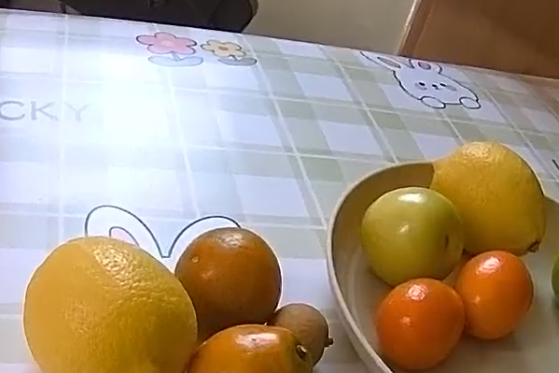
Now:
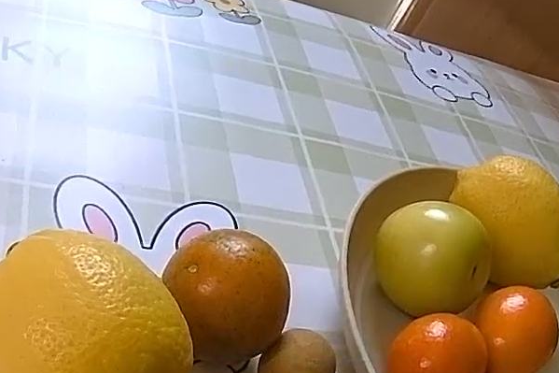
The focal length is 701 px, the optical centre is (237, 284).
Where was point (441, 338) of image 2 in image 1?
[420, 299]
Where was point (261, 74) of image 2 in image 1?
[259, 106]
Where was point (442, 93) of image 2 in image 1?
[430, 102]
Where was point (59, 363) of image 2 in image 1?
[87, 330]
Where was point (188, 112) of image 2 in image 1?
[194, 145]
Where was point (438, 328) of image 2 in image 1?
[416, 290]
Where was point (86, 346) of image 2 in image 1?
[107, 316]
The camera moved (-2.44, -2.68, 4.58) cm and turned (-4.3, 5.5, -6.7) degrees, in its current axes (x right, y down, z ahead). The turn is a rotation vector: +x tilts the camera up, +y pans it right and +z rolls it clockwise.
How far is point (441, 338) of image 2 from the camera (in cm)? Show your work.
Match in image 1: (420, 299)
Lens distortion: too large to triangulate
Estimated depth: about 23.2 cm
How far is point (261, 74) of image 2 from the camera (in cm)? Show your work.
Match in image 1: (259, 106)
Lens distortion: too large to triangulate
Estimated depth: about 36.1 cm
